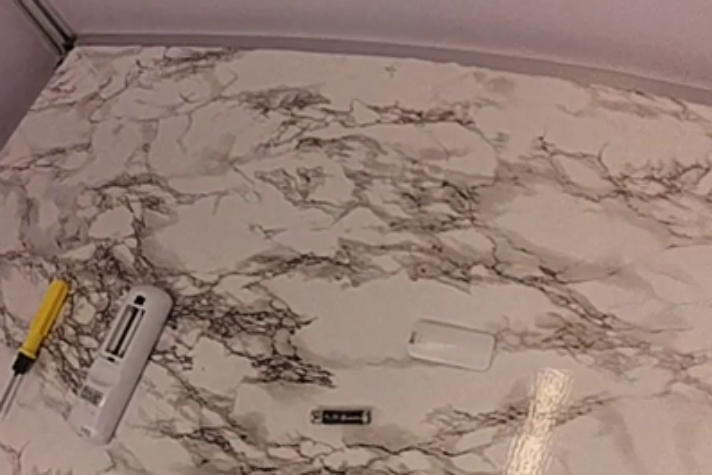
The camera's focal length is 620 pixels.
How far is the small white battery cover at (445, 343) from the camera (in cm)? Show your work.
Physical size ≈ 6.0 cm
Edge pixels: (409, 336), (491, 353)
Apparent size = √((491 - 409)² + (353 - 336)²) = 84 px
Distance = focal length · physical size / apparent size = 620 · 6.0 / 84 = 44.3 cm
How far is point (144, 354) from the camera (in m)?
0.51
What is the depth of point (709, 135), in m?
0.42
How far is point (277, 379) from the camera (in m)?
0.46
